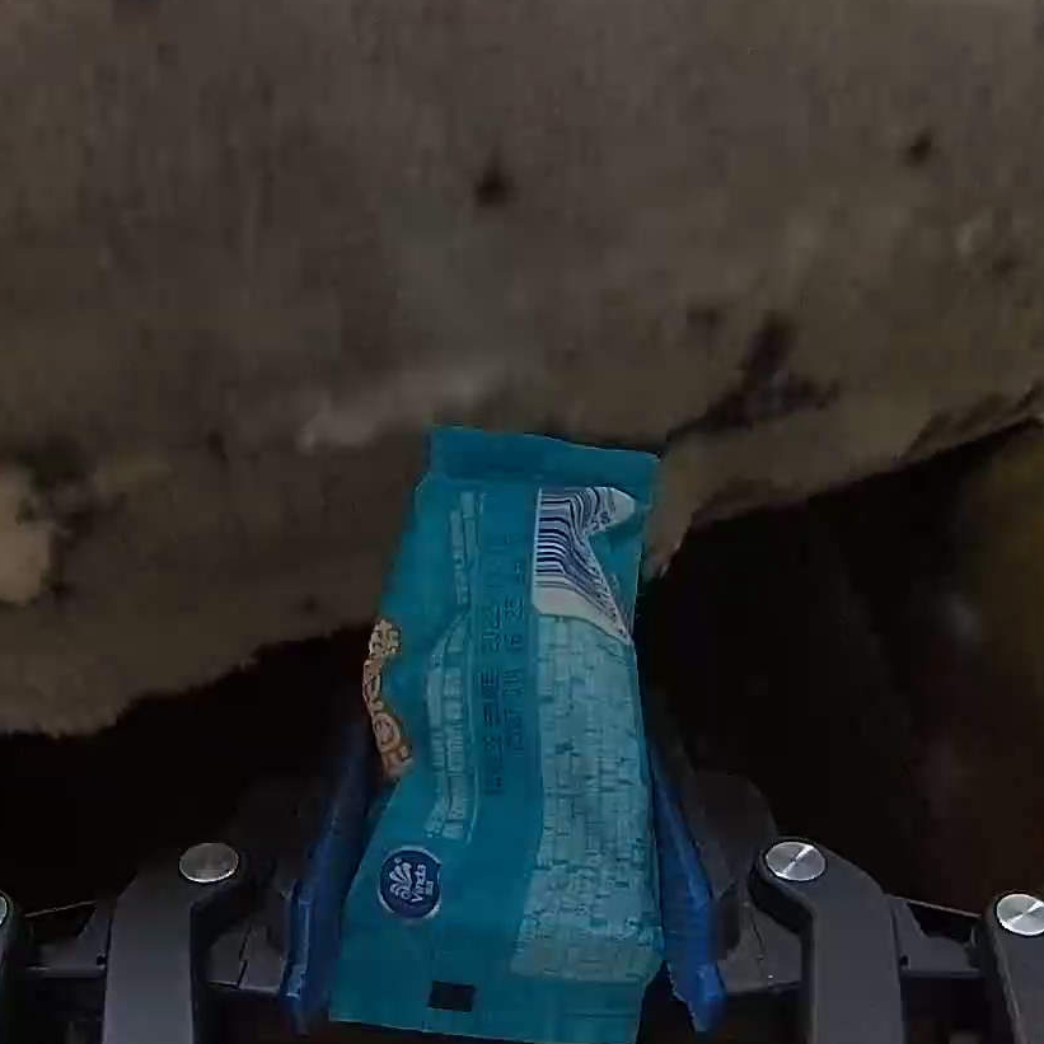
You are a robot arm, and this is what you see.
Q1. Can you tell whether the blue snack wrapper is broader than 1.6cm? (Y/N)
A1. Y

